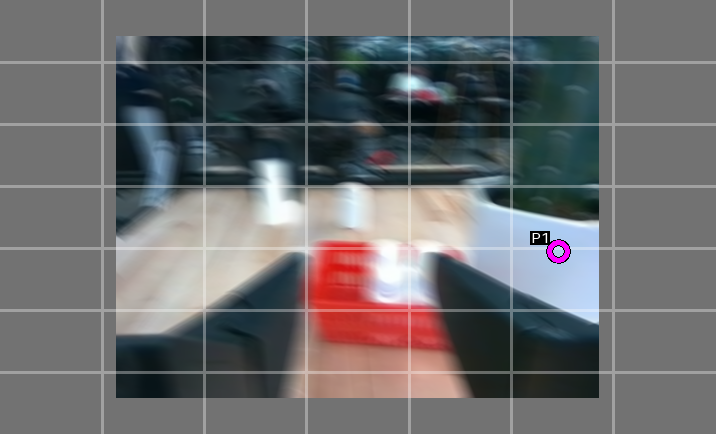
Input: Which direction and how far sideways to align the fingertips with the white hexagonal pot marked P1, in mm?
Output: 151 millimeters to the right
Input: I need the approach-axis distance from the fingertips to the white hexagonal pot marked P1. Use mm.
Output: 127 millimeters
